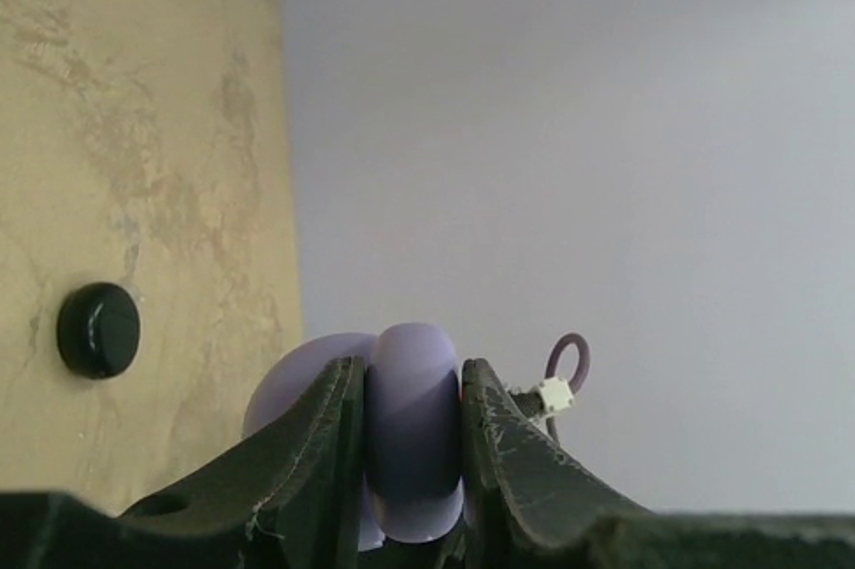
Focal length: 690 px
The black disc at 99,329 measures 4 centimeters across.
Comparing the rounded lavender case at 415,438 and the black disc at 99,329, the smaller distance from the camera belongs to the rounded lavender case.
